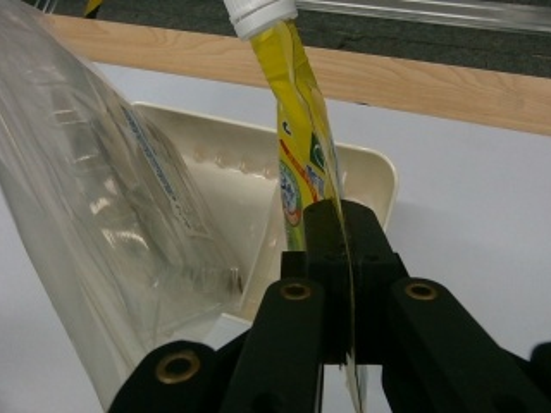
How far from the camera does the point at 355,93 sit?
0.392 m

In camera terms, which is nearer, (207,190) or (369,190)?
(369,190)

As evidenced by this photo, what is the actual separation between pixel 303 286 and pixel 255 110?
1.104ft

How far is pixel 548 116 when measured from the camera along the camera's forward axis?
344 mm

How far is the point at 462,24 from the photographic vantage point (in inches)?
39.91

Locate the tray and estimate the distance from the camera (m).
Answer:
(372,167), 0.267 m

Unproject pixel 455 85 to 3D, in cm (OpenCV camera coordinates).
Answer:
(18.6, -12.5, 37.2)

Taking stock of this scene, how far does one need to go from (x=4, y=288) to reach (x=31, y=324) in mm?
52

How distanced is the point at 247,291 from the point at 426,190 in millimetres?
184

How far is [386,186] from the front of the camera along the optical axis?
26.0 cm

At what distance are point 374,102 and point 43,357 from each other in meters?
0.411

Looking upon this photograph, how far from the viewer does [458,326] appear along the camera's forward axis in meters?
0.060

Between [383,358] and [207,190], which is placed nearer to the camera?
[383,358]

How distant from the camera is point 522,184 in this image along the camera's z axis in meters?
0.314

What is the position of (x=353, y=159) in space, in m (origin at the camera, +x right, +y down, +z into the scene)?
(0.058, -0.035, 0.271)

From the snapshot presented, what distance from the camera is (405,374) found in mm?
65

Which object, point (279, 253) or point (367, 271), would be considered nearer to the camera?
point (367, 271)

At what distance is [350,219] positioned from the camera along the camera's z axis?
0.362 feet
